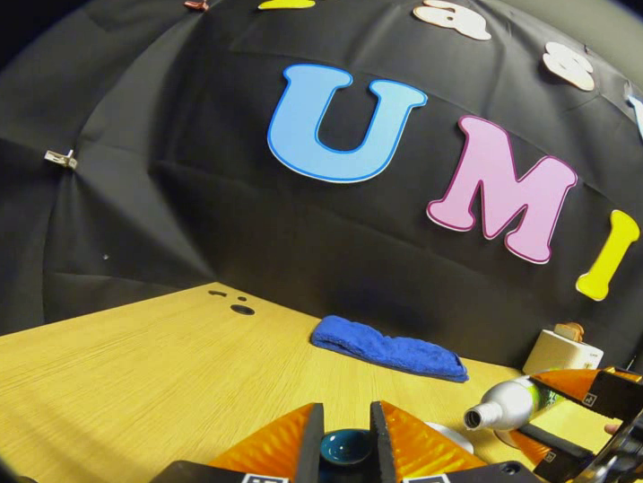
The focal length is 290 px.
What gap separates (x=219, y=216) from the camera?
731mm

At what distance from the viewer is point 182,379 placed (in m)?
0.28

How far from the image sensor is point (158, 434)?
0.550ft

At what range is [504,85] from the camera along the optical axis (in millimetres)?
605

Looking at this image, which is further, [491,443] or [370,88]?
[370,88]

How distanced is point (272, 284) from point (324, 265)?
0.16 metres

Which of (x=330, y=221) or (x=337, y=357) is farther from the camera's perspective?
(x=330, y=221)

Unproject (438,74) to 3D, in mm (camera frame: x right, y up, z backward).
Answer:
(300, 546, -632)

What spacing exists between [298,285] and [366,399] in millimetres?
422

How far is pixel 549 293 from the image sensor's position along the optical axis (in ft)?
2.07

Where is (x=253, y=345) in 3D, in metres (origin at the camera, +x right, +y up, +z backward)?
(-0.125, -0.203, -0.474)

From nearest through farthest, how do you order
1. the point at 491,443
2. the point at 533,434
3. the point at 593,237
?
1. the point at 533,434
2. the point at 491,443
3. the point at 593,237

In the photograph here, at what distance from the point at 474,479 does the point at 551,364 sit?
837 millimetres

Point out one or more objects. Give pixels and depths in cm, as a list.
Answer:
- folded blue cloth (389, 353): 57.5 cm
- dark teal teacup lid (347, 445): 9.5 cm
- wooden table (134, 375): 24.4 cm
- bottle (507, 404): 18.7 cm
- small white box (562, 353): 52.2 cm

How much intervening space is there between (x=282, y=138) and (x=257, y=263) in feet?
1.21

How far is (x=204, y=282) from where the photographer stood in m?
0.80

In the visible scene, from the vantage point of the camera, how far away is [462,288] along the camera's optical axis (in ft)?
2.23

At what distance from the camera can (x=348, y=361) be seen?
0.52 meters
